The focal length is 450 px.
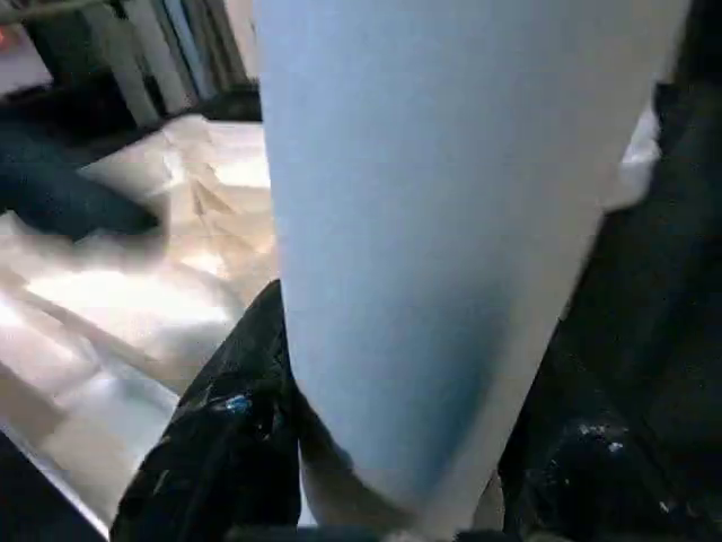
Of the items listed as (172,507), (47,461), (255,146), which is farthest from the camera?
(255,146)

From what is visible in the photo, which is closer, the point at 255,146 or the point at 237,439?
the point at 237,439

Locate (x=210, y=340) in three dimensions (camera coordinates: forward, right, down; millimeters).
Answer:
(283, -95, 47)

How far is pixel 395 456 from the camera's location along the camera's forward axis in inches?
2.76

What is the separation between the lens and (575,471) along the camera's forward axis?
0.211 feet

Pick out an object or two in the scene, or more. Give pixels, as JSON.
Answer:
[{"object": "held leg", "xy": [451, 225]}]

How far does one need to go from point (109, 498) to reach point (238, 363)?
0.155 metres

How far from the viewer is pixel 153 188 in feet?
1.613

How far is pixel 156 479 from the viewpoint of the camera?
5.8 centimetres

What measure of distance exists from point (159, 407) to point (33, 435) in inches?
2.35

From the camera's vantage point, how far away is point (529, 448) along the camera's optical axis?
2.82 inches

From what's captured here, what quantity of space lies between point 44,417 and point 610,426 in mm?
264

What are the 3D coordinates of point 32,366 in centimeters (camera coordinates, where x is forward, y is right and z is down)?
(26.7, -19.9, 6.1)

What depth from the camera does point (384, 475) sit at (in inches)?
2.88

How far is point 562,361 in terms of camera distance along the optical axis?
0.075m

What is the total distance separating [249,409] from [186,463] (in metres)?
0.011

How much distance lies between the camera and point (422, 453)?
6.9 centimetres

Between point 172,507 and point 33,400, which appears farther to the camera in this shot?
point 33,400
